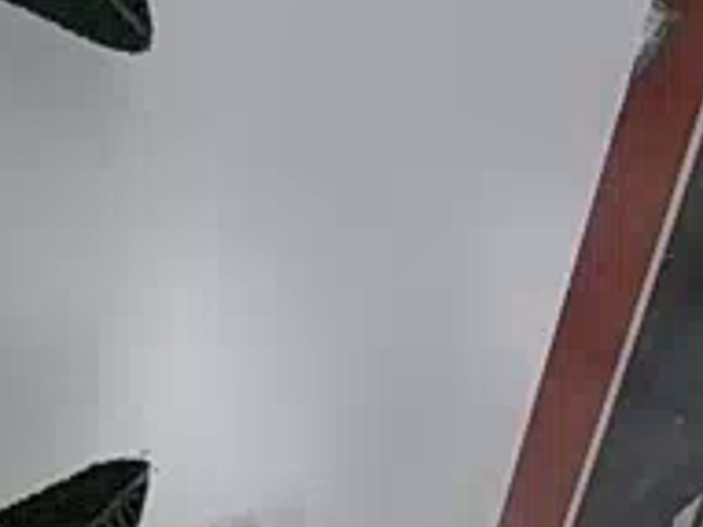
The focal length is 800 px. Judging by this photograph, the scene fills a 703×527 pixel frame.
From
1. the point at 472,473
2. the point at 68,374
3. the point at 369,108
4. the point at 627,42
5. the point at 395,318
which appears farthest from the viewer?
the point at 472,473

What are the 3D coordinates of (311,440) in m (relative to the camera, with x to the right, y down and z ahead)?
(-0.019, 0.090, 0.416)

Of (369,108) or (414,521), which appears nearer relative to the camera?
(369,108)

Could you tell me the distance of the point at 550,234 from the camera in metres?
0.517

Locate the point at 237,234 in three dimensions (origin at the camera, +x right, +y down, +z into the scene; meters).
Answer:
(-0.044, -0.012, 0.327)

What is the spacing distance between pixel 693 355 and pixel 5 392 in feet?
13.219

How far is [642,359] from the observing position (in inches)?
130.17

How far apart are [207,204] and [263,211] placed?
0.028 m

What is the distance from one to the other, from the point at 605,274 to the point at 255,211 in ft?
8.323

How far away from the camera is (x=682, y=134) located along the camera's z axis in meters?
2.739

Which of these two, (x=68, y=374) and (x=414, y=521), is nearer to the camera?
(x=68, y=374)

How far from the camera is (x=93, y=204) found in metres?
0.279

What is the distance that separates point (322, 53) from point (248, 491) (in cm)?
21.0

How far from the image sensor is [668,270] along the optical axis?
10.297ft

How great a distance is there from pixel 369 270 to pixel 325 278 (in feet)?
0.098

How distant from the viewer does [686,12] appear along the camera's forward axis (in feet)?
7.920

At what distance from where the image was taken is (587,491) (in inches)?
133.46

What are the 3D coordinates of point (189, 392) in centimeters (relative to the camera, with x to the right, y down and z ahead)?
(-6.5, 5.3, 34.2)

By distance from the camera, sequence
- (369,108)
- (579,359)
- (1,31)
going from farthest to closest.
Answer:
(579,359)
(369,108)
(1,31)

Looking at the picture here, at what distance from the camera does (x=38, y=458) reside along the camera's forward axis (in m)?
0.303

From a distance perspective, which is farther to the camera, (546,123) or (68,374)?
(546,123)

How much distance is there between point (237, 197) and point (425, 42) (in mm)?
115

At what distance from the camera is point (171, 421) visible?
1.121 ft
